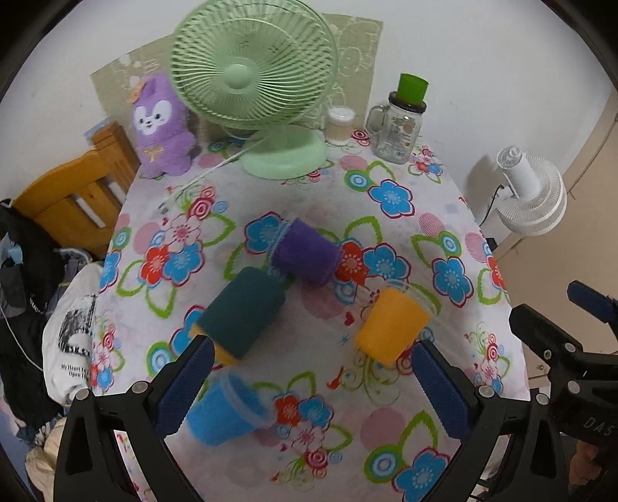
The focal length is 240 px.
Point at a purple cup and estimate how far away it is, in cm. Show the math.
Location: (307, 251)
Opposite edges: (280, 239), (334, 273)
Span in pixels = sqrt((334 - 280)^2 + (273 - 239)^2) = 64 px
Physical span ≈ 7.4 cm
Depth = focal length * physical span / span in pixels = 240 * 7.4 / 64 = 27.8 cm
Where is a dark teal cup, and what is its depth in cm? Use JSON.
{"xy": [243, 313], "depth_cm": 24.3}
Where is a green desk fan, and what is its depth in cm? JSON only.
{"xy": [251, 77], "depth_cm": 19.3}
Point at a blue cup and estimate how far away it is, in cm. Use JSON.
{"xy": [224, 413], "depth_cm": 18.1}
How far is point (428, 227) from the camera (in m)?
0.364
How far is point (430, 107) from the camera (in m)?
0.438
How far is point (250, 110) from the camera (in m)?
0.243
